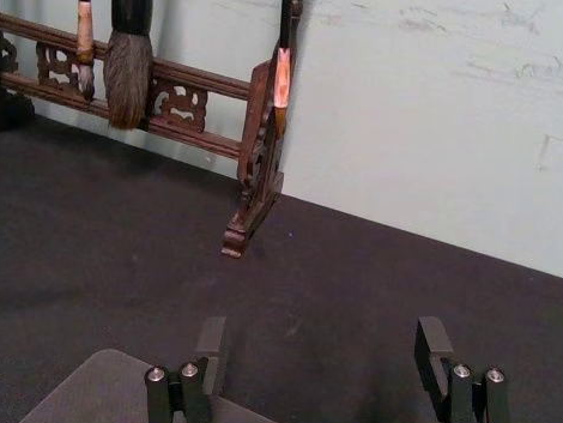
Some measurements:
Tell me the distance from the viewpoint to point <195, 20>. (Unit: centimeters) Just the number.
36.1

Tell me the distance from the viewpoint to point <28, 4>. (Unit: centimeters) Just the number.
40.6

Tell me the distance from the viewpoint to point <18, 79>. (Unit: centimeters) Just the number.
36.9

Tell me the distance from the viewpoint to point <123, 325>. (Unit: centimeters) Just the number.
26.4

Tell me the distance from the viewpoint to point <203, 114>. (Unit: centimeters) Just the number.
33.9

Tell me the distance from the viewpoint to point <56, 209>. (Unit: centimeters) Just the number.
34.0

